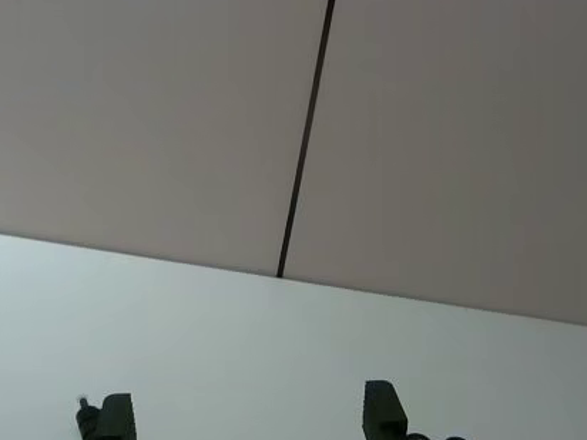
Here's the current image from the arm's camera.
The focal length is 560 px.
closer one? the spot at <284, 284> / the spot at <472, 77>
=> The spot at <472, 77>.
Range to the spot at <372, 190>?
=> 0.397 m.
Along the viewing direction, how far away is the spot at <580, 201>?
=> 0.397 m.
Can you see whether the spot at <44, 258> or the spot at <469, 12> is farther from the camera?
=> The spot at <44, 258>.
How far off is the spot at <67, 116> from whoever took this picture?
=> 0.371 m.
